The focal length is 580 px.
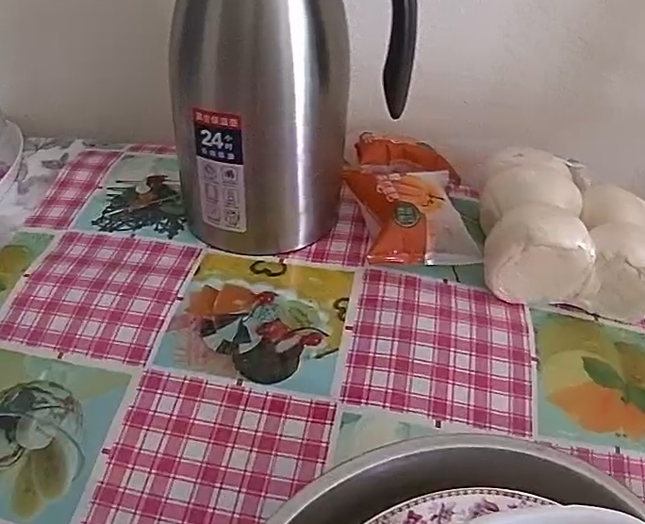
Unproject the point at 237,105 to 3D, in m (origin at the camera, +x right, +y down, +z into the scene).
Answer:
(-0.053, -0.102, 0.360)

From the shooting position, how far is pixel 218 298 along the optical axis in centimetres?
39.7

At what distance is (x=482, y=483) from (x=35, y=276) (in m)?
0.345

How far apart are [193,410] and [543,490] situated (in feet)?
0.660

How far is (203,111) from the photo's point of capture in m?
0.368

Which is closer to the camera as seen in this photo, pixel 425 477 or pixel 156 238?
pixel 425 477

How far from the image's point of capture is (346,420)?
0.326 metres

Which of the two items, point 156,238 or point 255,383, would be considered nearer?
point 255,383

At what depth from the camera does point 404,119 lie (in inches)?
20.94

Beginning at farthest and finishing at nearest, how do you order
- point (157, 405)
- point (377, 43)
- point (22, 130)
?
1. point (22, 130)
2. point (377, 43)
3. point (157, 405)

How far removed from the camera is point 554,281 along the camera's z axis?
389 millimetres

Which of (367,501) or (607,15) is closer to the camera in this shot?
(367,501)

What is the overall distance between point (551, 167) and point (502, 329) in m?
0.141

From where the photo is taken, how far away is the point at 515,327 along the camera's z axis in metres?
0.389

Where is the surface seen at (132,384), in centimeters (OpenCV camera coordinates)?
(-11.7, 7.2, 33.7)

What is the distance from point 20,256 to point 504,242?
14.37 inches

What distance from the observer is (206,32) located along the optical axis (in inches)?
13.43

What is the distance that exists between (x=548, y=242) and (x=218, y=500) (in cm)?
26.4

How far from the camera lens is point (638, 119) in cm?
47.7

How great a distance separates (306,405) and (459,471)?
11.6 centimetres

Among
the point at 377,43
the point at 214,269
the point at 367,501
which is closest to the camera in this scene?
the point at 367,501

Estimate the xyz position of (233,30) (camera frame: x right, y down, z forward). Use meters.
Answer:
(-0.052, -0.146, 0.337)

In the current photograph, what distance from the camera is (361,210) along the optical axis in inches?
19.12
